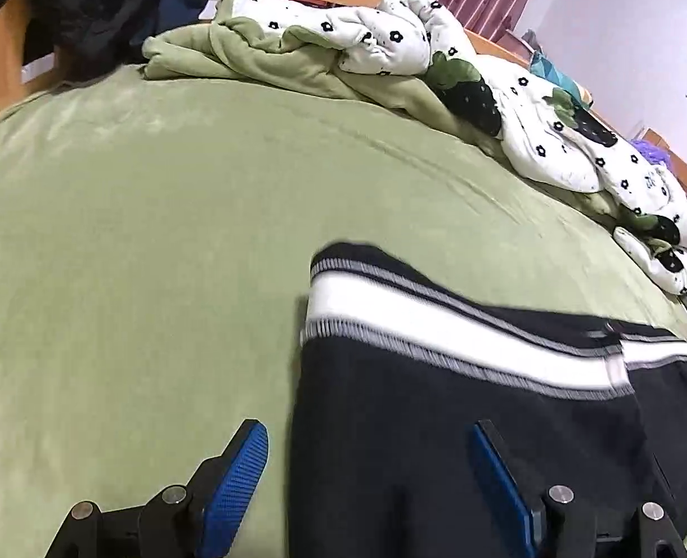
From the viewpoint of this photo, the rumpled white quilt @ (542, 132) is 60.9 cm away.
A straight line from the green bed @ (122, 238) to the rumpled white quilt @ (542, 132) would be 76.1 cm long.
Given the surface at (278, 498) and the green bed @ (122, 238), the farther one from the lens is the green bed @ (122, 238).
